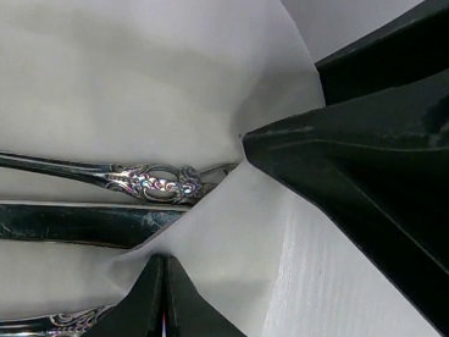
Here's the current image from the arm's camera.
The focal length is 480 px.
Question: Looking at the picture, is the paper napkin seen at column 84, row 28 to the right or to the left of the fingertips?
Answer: Left.

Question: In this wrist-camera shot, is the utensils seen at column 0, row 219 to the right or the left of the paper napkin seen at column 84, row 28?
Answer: Left.

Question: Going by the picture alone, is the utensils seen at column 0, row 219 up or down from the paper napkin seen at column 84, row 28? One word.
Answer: Down.

